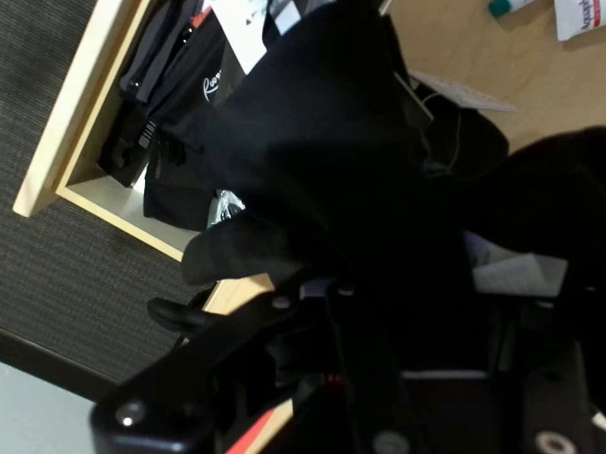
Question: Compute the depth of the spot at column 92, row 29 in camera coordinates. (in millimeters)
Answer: 410 millimeters.

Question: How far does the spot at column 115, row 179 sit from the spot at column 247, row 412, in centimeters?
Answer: 51.5 centimeters.

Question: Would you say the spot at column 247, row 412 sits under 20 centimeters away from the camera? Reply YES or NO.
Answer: YES.

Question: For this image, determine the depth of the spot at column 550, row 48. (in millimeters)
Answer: 319 millimeters.

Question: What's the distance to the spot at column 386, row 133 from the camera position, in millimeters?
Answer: 118 millimeters.

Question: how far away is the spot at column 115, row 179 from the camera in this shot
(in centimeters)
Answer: 56.7 centimeters.

